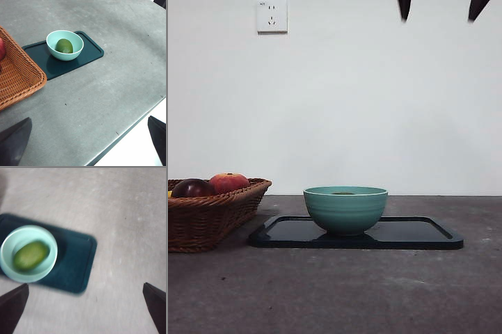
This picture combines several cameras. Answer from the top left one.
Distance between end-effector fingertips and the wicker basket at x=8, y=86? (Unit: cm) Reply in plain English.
Straight-line range from the fingertips to the wicker basket at x=8, y=86: 36.9 cm.
